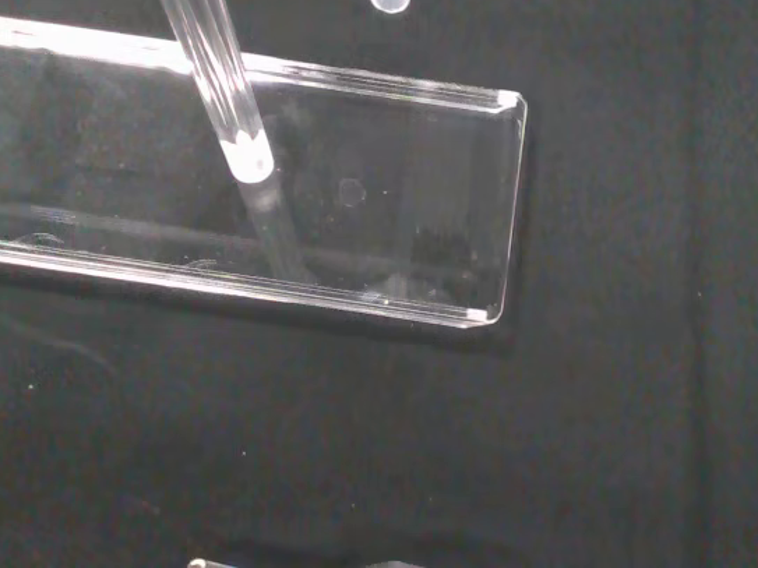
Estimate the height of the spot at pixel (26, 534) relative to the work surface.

~0 mm

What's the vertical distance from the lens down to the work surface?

~291 mm

